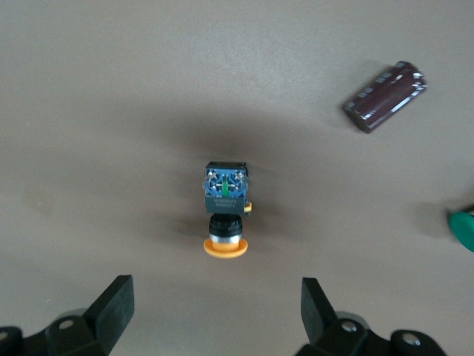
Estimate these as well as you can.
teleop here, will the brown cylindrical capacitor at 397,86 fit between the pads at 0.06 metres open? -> yes
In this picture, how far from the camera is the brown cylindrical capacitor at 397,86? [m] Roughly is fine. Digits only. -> 0.21
